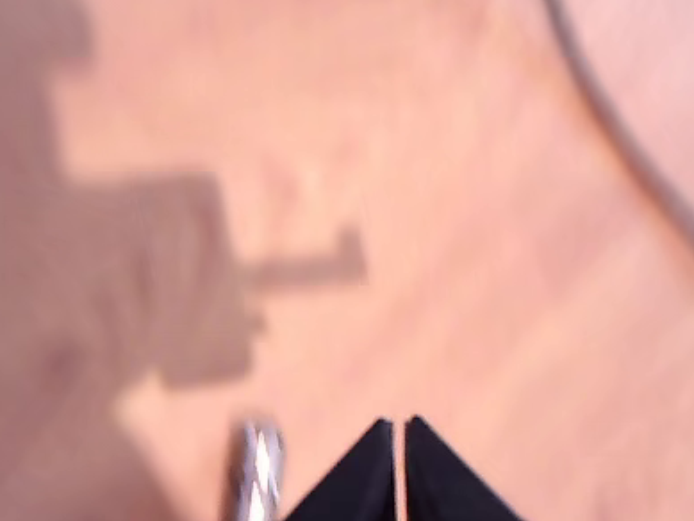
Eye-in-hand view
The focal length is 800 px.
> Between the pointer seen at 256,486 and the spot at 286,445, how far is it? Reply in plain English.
Approximately 1.7 cm.
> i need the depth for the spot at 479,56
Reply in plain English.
31.1 cm from the camera.
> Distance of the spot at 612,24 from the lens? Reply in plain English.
32.5 cm from the camera.
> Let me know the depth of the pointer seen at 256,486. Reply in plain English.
Depth: 27.8 cm.
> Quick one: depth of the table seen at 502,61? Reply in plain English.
31.3 cm from the camera.
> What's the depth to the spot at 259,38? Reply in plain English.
It's roughly 29.2 cm from the lens.
